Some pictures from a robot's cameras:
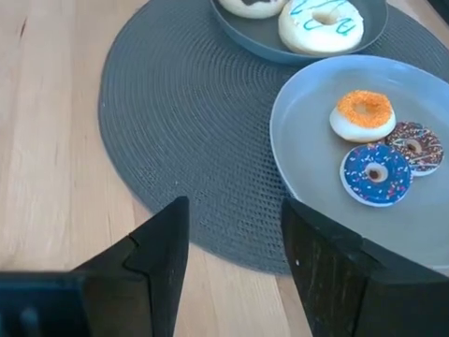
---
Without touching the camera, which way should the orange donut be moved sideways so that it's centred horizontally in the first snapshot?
left
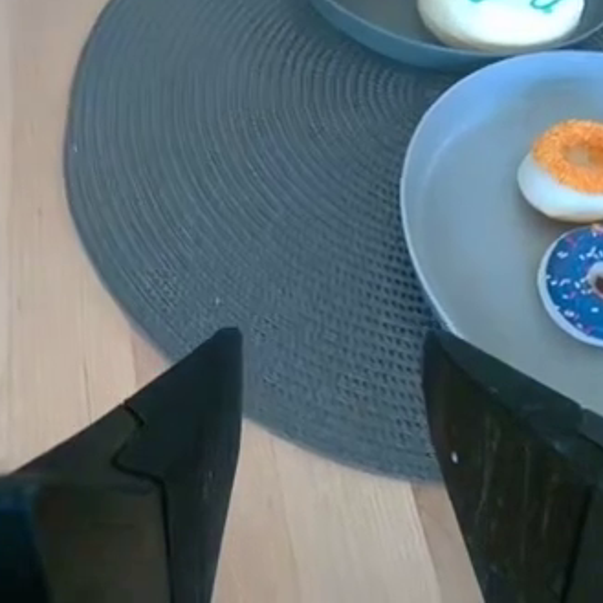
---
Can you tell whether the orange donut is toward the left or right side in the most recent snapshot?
right
